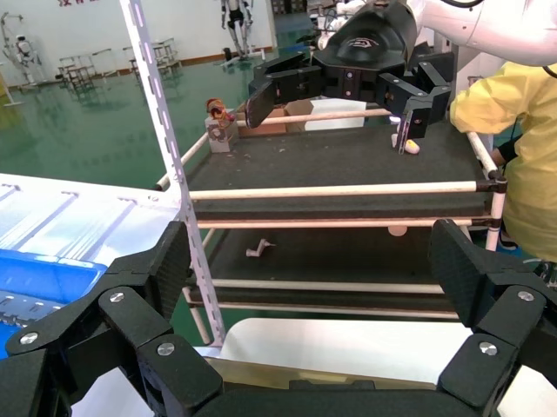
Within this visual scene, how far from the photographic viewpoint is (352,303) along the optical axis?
4.230 ft

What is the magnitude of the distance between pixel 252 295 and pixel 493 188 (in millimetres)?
862

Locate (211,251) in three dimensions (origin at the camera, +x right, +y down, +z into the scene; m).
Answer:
(-0.275, 0.179, 1.575)

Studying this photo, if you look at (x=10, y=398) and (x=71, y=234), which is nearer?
(x=10, y=398)

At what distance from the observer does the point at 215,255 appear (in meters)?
1.54

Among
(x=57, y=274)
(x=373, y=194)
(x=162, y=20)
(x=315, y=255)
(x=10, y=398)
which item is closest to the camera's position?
(x=10, y=398)

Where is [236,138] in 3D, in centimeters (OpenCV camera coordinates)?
(-18.5, -30.8, 167.6)

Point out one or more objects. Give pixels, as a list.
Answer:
- cart (334, 187)

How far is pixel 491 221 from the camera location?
1.02 metres

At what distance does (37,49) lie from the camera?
6044 mm

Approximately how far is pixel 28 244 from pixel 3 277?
5.04 inches

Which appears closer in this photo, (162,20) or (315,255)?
(315,255)

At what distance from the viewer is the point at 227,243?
1602 mm

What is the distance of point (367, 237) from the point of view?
4.956ft

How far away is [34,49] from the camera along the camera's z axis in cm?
604.4

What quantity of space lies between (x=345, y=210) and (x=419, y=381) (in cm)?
53.1

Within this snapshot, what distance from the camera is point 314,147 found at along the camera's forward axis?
4.879 ft

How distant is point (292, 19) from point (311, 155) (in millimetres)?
5314
